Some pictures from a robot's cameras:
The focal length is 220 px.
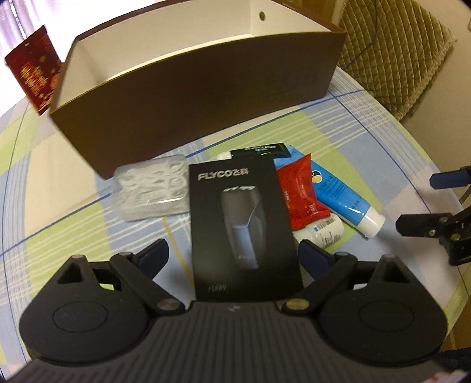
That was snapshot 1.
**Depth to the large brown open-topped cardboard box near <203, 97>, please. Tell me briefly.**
About 21.1 centimetres from the camera.

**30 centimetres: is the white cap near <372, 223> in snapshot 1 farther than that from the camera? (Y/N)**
N

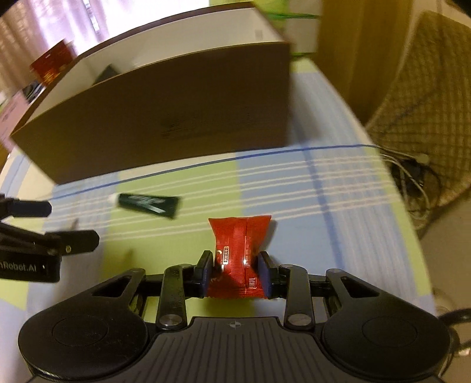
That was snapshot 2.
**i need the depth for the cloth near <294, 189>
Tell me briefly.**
About 20.0 centimetres.

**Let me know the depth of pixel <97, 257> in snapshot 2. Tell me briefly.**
19.0 centimetres, roughly.

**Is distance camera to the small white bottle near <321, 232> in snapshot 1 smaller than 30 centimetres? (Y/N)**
Y

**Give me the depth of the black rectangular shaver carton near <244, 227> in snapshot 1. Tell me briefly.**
16.7 centimetres from the camera.

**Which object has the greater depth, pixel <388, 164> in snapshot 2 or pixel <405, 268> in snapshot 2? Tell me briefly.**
pixel <388, 164> in snapshot 2

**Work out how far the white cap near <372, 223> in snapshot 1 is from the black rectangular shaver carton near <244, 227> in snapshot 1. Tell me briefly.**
12.8 centimetres

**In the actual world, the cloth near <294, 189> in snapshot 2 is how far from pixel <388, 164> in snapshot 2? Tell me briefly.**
Estimated: 55.0 centimetres.

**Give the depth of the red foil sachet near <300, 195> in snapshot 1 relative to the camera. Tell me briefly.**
Close to 19.6 centimetres.

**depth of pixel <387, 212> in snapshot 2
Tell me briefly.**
17.4 centimetres.

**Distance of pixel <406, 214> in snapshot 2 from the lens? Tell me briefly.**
The depth is 16.9 centimetres.

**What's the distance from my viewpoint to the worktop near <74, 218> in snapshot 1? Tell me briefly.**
Close to 21.6 centimetres.

